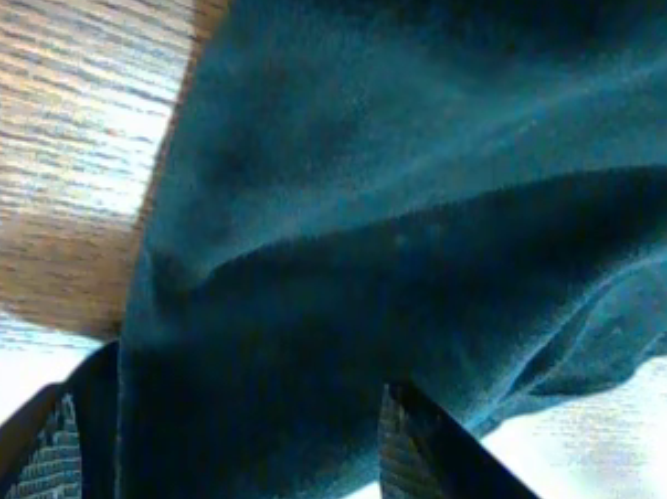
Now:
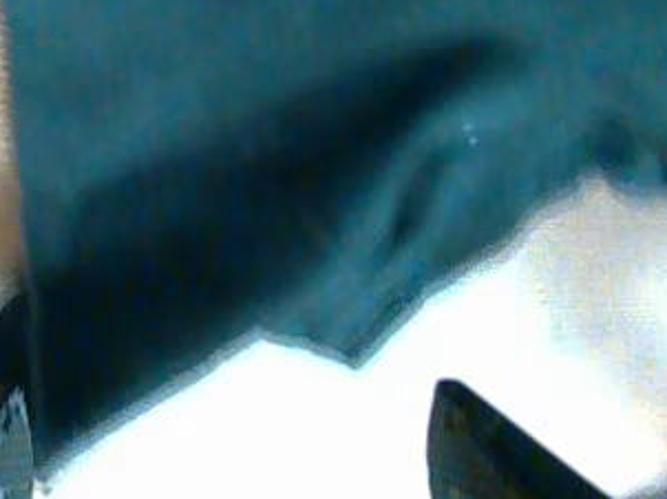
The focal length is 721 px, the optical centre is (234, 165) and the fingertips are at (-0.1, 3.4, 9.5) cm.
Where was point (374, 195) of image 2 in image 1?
[534, 328]
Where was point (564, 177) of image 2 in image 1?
out of view
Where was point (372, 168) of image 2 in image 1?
[541, 299]
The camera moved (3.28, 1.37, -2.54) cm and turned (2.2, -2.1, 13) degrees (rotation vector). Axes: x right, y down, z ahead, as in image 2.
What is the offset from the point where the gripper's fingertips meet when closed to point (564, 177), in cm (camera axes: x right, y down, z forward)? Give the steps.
Same point in image 1: out of view, so can't triangulate
Depth by eye ~ 18.9 cm
Right of the camera = (x - centre x) * depth / focal length = (564 - 234) * 18.9 / 721 = 8.7 cm
Down from the camera = (y - centre y) * depth / focal length = (177 - 165) * 18.9 / 721 = 0.3 cm
Offset = (right, down, depth) - fingertips = (8.7, 0.3, 18.9) - (-0.1, 3.4, 9.5) = (8.8, -3.1, 9.4) cm
Would the fingertips close on that exact spot? no
